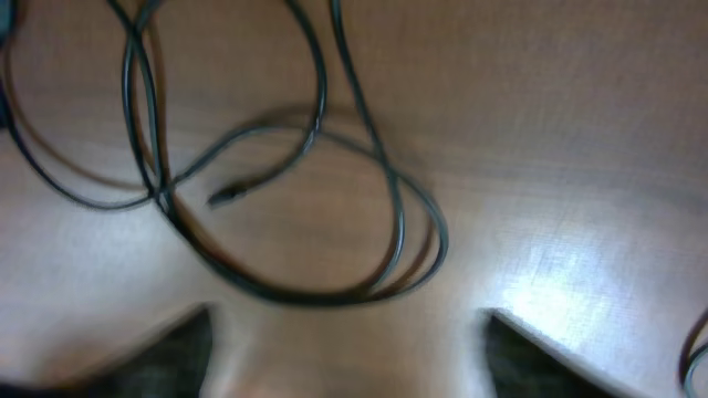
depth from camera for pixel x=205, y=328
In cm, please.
9.0 cm
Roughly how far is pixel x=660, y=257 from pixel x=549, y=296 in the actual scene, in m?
0.072 m
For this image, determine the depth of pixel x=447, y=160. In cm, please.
23.3 cm
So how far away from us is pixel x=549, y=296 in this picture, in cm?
25.7 cm
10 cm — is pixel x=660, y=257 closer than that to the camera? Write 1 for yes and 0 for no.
0
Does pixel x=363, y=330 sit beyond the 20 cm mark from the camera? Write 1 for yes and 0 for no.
1
